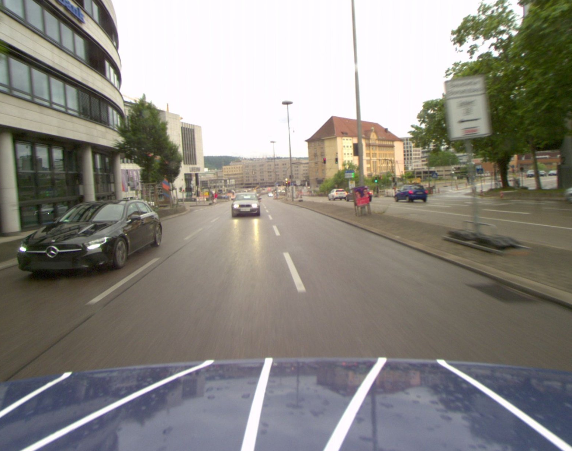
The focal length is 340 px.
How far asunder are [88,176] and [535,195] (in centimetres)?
3287

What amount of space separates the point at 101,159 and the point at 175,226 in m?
14.6

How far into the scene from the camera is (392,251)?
865 cm

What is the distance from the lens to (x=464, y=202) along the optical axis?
26629mm

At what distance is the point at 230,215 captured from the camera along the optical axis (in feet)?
69.1

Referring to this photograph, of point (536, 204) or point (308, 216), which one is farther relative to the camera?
point (536, 204)

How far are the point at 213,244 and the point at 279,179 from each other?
6380cm

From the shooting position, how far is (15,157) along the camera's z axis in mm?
15909

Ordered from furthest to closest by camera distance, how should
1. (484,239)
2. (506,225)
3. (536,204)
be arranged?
1. (536,204)
2. (506,225)
3. (484,239)

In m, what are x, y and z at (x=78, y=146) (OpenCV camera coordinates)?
(-14.15, -5.34, 21.59)

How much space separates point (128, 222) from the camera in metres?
7.81

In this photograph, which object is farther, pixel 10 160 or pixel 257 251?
pixel 10 160

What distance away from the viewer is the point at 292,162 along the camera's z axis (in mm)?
43584

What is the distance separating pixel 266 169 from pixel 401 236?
6411cm

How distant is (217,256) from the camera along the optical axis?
335 inches

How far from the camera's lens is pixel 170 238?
475 inches

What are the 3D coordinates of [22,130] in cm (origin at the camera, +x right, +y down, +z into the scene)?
(-1231, -442, 1459)

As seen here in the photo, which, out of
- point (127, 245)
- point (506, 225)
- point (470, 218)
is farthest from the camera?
point (470, 218)

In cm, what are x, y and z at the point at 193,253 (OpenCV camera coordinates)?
(-251, 74, 892)

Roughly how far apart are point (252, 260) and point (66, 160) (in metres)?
18.9

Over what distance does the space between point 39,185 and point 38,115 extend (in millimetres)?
4119

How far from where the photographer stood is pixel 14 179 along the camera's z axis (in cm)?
1491

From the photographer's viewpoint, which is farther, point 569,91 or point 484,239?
point 569,91
